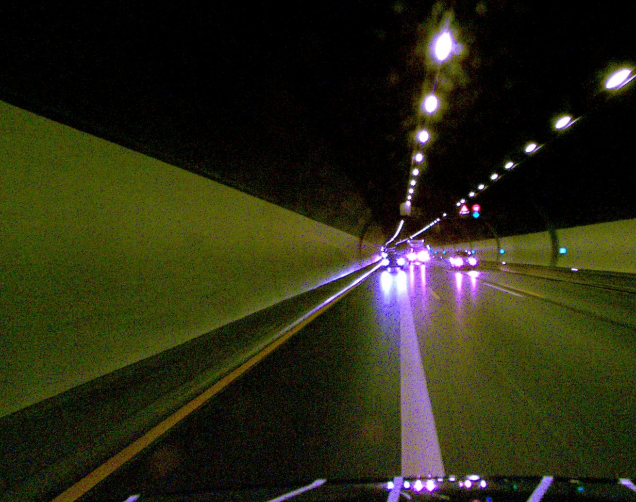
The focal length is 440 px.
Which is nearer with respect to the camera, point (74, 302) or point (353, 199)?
point (74, 302)

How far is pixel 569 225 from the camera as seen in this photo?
29.8m

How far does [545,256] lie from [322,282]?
24592 millimetres

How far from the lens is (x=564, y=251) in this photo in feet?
103

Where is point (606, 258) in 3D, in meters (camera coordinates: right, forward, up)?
(17.90, 24.61, -0.47)

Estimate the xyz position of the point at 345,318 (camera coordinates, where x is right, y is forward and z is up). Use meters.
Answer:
(0.79, 11.26, -1.73)

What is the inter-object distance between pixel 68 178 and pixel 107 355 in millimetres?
2213

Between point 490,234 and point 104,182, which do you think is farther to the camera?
point 490,234

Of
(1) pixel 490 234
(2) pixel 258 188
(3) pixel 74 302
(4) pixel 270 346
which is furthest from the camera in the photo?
(1) pixel 490 234

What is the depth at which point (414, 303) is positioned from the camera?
13990mm

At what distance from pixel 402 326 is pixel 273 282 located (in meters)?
5.21

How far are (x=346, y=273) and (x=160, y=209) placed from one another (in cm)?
2237

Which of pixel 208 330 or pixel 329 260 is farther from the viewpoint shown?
pixel 329 260

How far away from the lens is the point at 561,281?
1845 centimetres

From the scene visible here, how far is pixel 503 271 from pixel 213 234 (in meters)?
25.1

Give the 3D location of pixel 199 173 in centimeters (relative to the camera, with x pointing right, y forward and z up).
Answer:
(-210, 888, 144)

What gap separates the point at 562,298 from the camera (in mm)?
13430

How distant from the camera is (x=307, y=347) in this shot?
8.18 metres

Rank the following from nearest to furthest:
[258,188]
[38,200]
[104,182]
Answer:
[38,200] → [104,182] → [258,188]

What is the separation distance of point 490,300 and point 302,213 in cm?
777

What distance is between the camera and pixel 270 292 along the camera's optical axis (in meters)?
13.2

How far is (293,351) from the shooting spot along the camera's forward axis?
25.7 feet

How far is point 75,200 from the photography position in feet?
19.7
